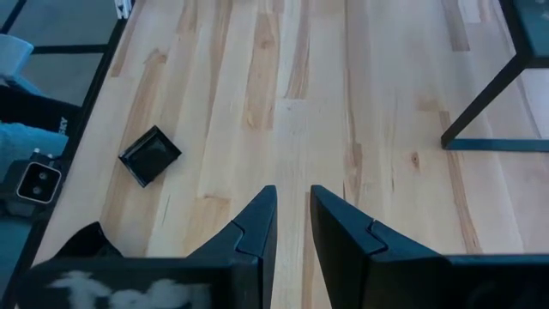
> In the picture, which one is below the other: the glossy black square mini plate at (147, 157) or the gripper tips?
the gripper tips
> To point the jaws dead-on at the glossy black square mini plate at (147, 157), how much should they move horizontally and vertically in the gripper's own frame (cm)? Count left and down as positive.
17.2, 7.6
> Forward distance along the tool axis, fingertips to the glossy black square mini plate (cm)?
23.5
